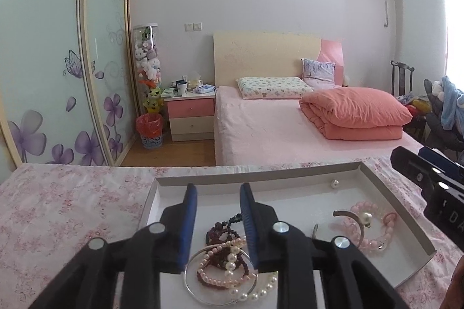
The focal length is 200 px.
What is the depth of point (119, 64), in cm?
165.2
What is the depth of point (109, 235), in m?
0.209
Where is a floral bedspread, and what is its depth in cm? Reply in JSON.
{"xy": [80, 202], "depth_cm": 25.7}
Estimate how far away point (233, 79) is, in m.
2.002
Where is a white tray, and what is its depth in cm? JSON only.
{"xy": [303, 199], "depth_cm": 25.8}
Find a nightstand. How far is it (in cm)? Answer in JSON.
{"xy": [190, 113], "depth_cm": 185.9}
